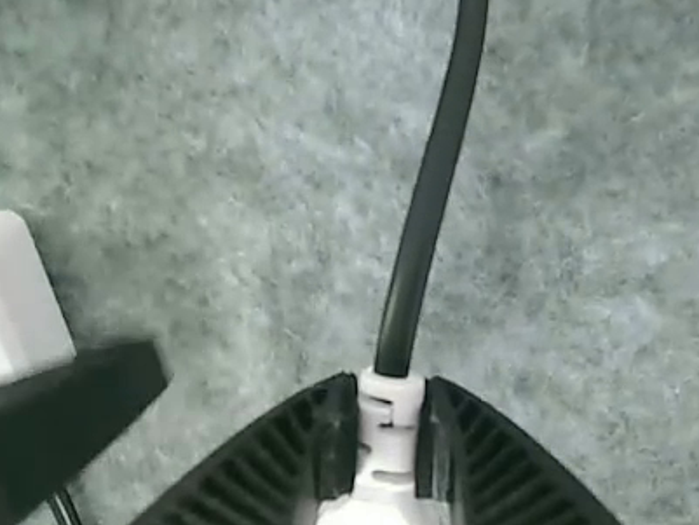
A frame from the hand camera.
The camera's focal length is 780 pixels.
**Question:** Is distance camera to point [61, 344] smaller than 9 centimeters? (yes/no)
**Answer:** No.

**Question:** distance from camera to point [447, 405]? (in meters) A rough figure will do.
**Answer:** It's roughly 0.12 meters from the lens.

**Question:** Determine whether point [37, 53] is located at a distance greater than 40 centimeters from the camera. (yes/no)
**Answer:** No.

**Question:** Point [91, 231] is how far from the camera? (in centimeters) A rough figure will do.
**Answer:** About 18 centimeters from the camera.

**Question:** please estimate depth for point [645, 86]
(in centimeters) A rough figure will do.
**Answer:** The depth is 15 centimeters.

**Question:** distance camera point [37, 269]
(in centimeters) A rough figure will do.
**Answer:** Depth: 17 centimeters.

